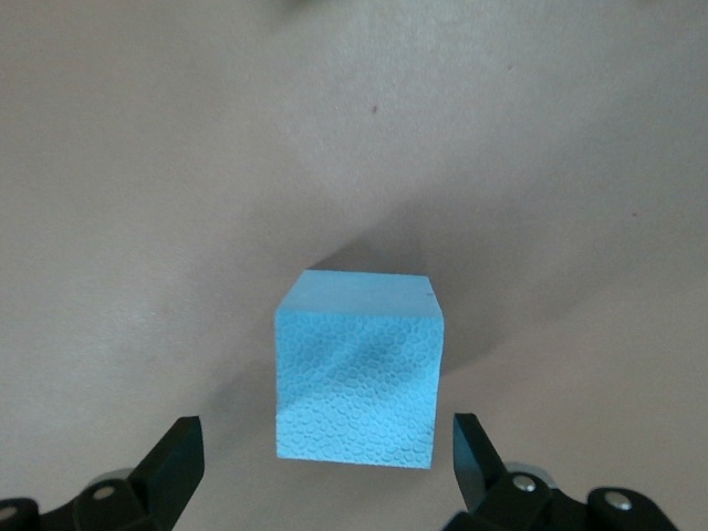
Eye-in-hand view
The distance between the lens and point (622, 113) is 18.2 centimetres.
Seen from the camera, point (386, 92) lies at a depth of 18.5 centimetres.
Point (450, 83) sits 18.3 centimetres from the camera.
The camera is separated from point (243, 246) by 20.3 centimetres.
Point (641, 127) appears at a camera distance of 18.3 centimetres.
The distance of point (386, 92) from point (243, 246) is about 9.5 centimetres.
